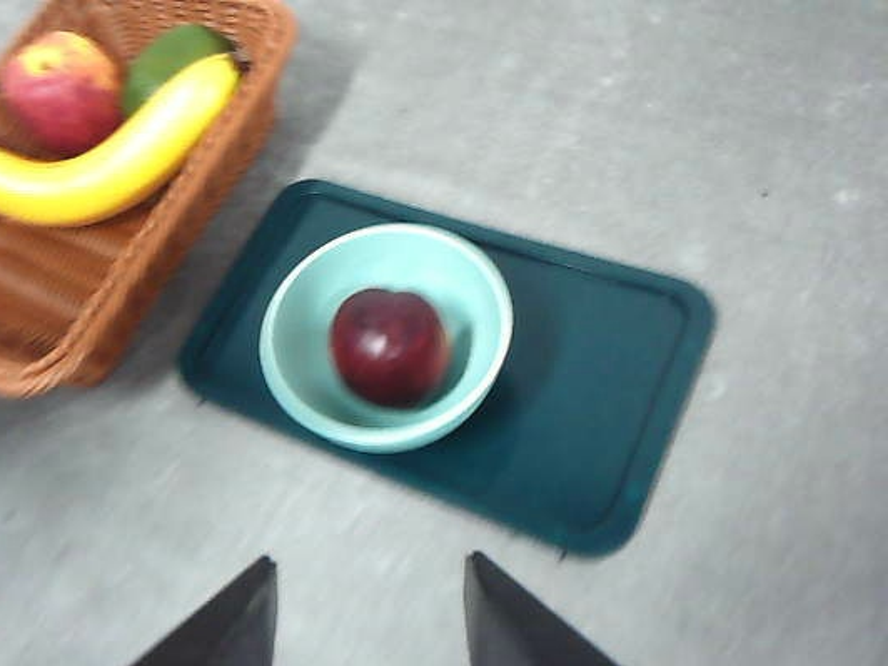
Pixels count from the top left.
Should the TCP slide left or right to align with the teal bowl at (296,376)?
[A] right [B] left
B

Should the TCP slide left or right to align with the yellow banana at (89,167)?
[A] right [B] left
B

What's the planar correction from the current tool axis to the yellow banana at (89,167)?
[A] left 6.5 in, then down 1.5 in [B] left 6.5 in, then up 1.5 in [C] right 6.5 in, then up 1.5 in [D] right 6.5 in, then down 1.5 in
B

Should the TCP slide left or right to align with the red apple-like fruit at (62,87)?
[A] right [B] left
B

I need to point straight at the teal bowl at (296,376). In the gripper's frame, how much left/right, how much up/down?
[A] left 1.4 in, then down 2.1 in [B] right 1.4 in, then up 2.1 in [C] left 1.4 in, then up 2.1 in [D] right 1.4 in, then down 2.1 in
A

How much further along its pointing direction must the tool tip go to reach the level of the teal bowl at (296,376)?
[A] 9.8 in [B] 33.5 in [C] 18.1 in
A

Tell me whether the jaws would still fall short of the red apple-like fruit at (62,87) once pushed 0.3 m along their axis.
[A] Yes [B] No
A

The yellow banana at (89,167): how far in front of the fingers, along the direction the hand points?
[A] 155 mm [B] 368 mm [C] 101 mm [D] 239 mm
B

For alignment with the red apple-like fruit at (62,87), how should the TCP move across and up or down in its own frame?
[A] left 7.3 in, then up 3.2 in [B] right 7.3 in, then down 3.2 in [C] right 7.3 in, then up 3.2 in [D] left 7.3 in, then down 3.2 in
A

